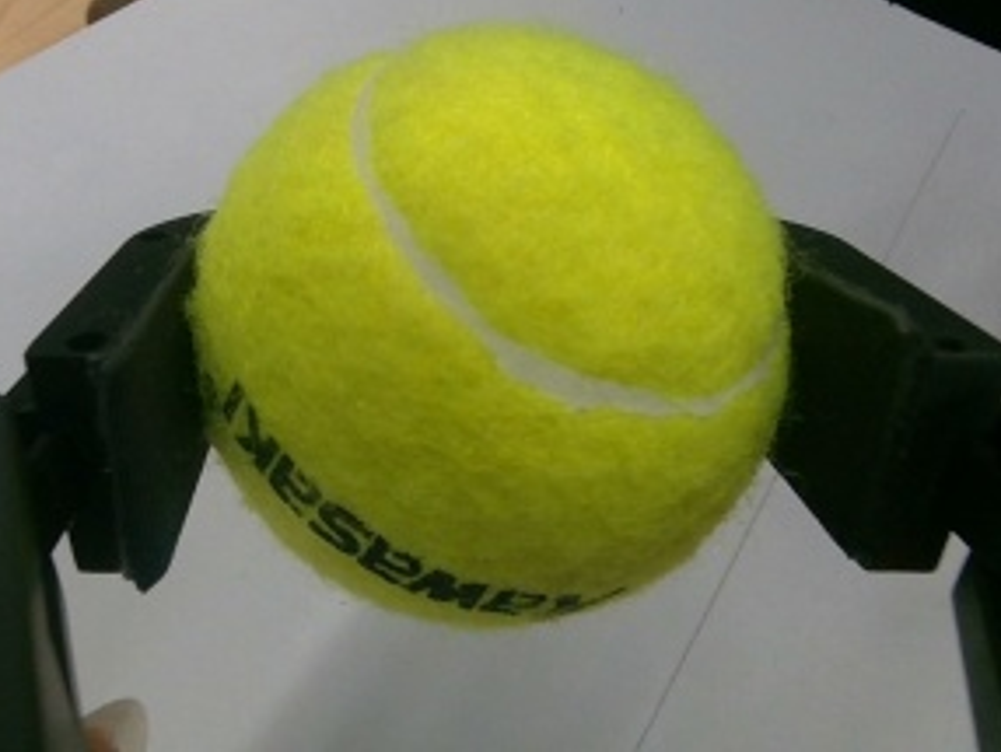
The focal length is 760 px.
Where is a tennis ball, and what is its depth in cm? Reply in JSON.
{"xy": [491, 320], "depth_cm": 6.9}
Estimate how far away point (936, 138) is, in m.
0.328
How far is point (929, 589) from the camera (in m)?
0.213
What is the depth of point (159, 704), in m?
0.174
